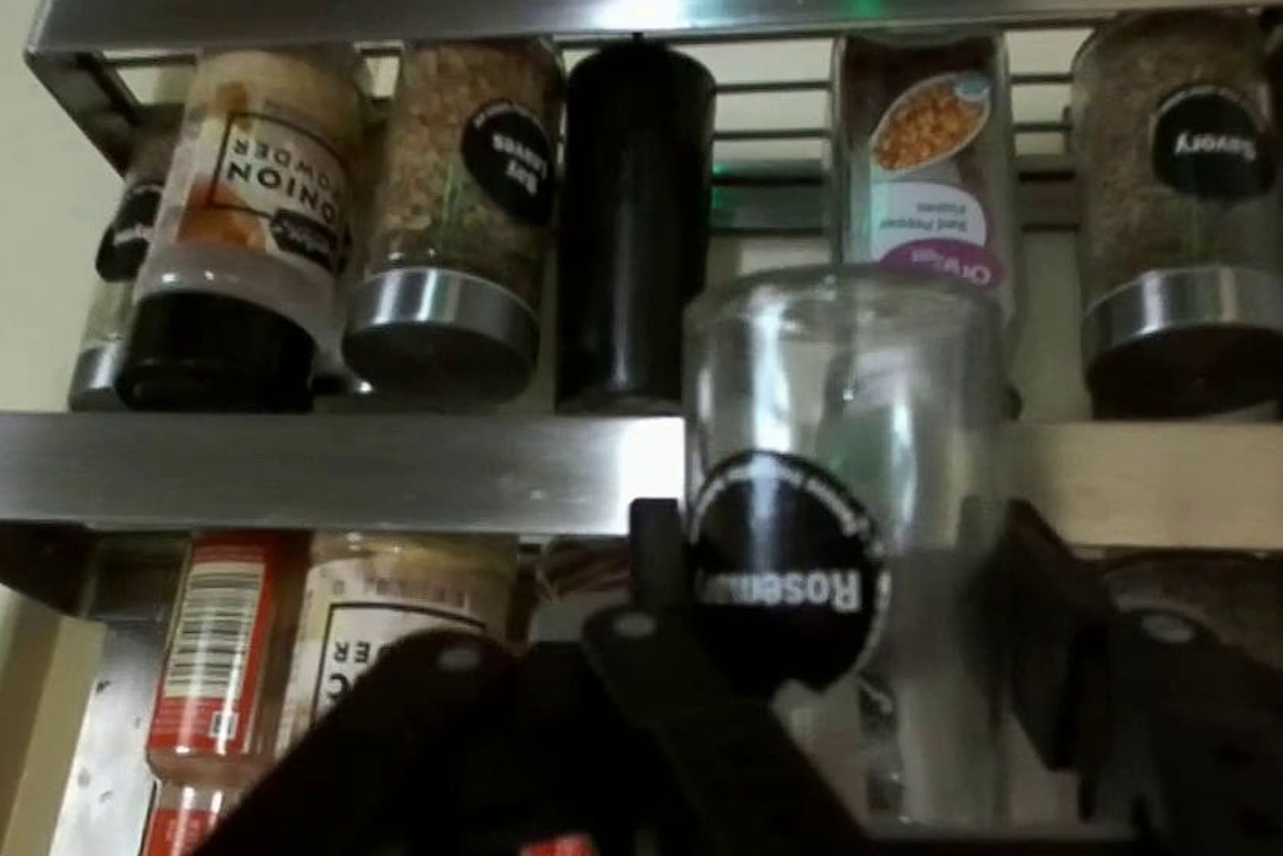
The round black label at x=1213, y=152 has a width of 2.4 centimeters.
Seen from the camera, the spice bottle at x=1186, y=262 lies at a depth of 23.9 centimeters.
